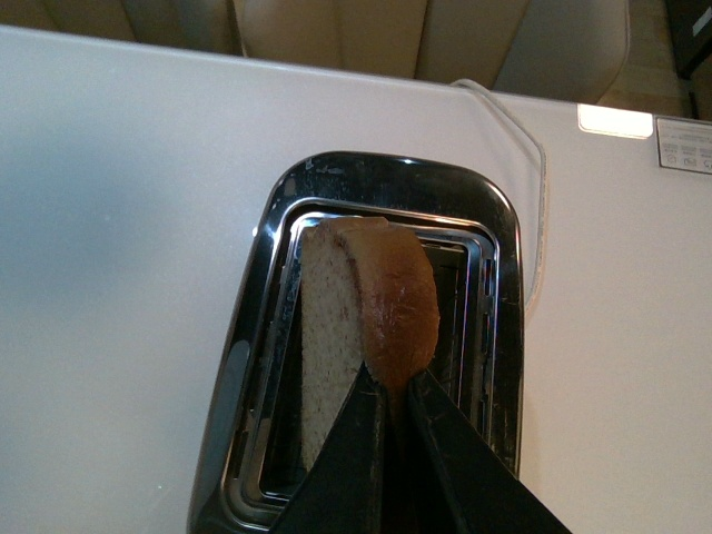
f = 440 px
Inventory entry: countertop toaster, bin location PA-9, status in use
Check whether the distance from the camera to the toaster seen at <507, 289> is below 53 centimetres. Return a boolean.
true

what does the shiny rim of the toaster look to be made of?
It looks like polished metal.

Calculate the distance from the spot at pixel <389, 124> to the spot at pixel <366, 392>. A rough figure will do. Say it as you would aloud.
forty-eight centimetres

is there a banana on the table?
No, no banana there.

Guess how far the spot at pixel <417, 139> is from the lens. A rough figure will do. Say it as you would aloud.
fifty-one centimetres

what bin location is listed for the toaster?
PA-9

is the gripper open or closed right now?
The gripper looks closed, with its fingertips together at the bread.

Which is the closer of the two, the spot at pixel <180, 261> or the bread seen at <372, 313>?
the bread seen at <372, 313>

